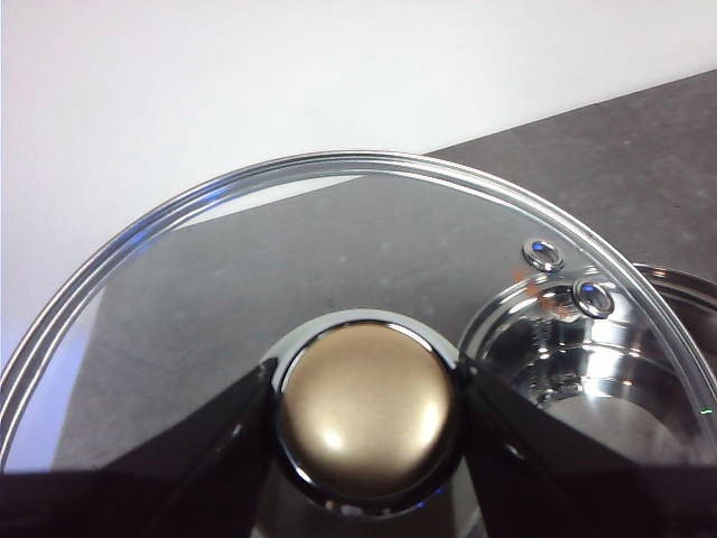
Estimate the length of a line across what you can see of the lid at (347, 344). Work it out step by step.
Physical span ≈ 20.6 cm
Edges: (20, 344), (694, 344)
Apparent span = 694 - 20 = 674 px
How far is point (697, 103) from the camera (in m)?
0.82
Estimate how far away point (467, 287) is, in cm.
63.5
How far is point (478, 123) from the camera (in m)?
0.83
